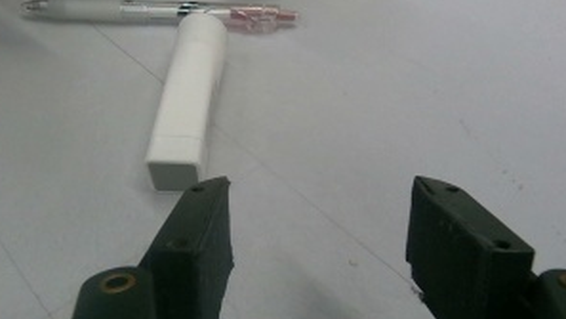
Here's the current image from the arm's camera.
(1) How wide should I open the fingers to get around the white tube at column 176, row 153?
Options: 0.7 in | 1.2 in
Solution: 0.7 in
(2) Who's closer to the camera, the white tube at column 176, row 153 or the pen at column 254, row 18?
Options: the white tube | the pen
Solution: the white tube
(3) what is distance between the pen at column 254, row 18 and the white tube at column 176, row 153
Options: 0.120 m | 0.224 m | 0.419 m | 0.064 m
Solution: 0.120 m
